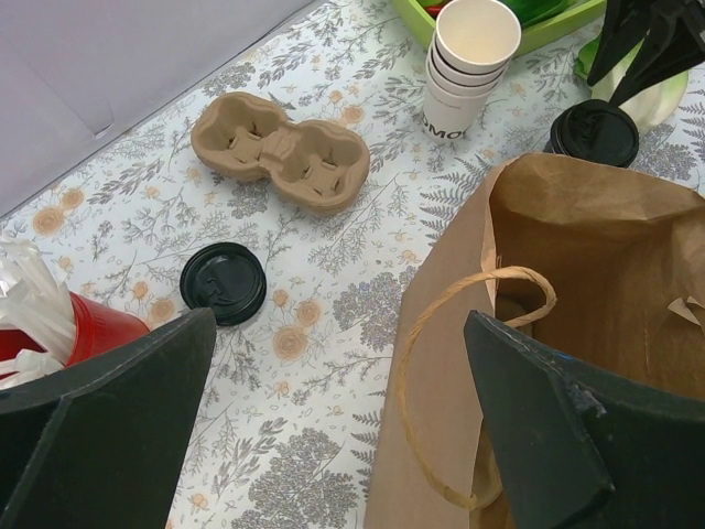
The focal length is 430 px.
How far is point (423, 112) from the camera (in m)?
0.561
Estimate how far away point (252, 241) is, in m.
0.544
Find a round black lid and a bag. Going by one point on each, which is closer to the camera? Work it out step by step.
Round black lid: at (598, 132), depth ≈ 45.0 cm
Bag: at (613, 236), depth ≈ 27.4 cm
Depths: 27.4 < 45.0
Closer to the camera: bag
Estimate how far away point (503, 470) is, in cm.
11.6
